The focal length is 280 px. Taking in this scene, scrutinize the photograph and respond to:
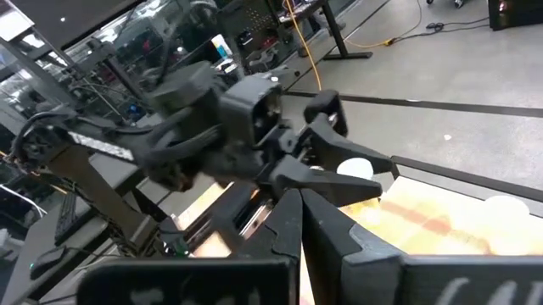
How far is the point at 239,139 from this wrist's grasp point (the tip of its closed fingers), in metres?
0.159

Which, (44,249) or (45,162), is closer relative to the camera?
(45,162)

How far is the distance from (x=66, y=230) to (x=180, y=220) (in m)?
0.462

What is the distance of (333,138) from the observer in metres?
0.264

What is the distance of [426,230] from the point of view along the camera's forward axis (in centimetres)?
27.7

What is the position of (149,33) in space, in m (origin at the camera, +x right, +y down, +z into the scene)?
(-1.513, -1.416, 3.247)

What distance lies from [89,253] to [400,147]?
169.9 cm

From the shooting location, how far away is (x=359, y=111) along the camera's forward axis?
229.8 centimetres

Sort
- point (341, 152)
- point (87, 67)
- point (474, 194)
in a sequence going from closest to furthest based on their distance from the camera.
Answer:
point (341, 152), point (474, 194), point (87, 67)

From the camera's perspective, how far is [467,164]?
4.779 ft

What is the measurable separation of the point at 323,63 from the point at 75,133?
335.7 cm

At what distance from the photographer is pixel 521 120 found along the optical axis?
1.484 metres

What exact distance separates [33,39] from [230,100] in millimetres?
3439

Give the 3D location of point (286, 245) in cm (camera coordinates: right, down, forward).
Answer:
(0.2, 2.1, 6.2)

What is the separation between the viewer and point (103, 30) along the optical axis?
2965mm

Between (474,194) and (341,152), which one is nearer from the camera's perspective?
(341,152)

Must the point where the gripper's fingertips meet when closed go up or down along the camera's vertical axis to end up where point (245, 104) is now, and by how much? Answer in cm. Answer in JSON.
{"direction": "up", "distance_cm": 6.0}

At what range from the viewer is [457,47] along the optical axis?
2.291 metres

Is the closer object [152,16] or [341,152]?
[341,152]

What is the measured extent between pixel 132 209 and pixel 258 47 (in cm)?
201.6

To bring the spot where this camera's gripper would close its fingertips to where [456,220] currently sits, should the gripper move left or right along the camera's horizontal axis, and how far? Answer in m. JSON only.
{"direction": "right", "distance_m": 0.167}

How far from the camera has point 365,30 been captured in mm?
3514

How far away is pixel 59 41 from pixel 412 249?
3.524 metres

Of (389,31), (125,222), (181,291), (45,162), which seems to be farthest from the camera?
(389,31)

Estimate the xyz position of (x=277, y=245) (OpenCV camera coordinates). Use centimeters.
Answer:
(0.0, 2.1, 6.2)

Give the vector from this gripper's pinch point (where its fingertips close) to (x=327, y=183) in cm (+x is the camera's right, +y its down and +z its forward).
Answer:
(3.0, 0.7, 11.5)

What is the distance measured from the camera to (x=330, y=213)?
80 mm
